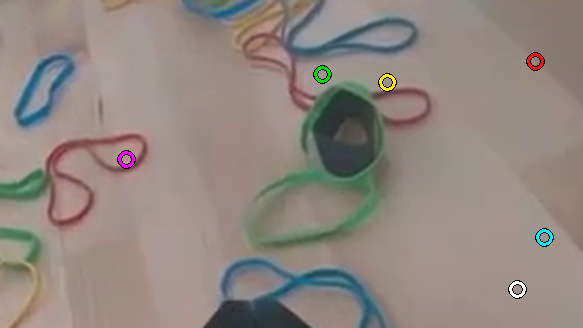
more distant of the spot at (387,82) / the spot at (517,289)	spot at (387,82)
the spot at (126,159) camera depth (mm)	429
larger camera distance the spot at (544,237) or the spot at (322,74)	spot at (322,74)
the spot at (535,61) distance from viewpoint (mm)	393
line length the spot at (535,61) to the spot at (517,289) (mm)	143
